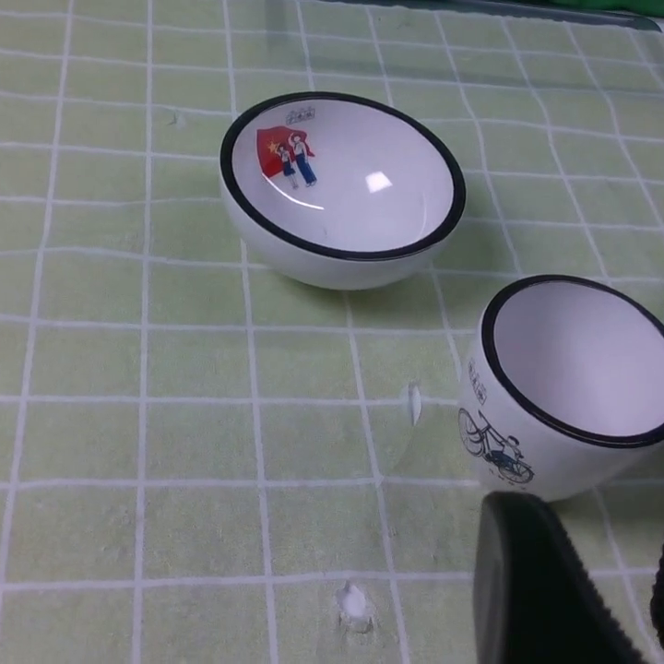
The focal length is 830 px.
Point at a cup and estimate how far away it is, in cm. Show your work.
Position in the image: (574, 397)
Opposite edges: (555, 500), (596, 282)
Span in the image = √((596 − 555)² + (500 − 282)²) = 222 px
True span ≈ 8.4 cm
Distance from the camera = focal length × true span ÷ span in the image = 830 × 8.4 ÷ 222 = 31.4 cm
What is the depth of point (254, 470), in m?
0.33
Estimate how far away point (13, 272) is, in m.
0.37
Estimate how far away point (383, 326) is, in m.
0.39
